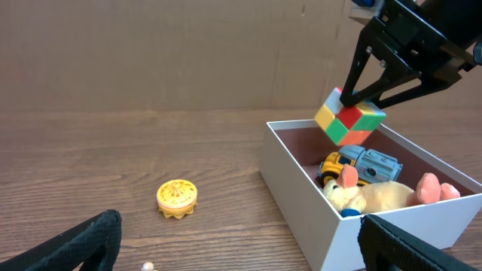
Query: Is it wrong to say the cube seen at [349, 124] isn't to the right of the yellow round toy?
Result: yes
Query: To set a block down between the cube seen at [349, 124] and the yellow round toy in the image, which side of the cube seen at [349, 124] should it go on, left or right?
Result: left
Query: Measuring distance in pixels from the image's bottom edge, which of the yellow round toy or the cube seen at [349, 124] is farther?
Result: the cube
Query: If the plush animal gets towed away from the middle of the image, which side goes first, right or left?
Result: right
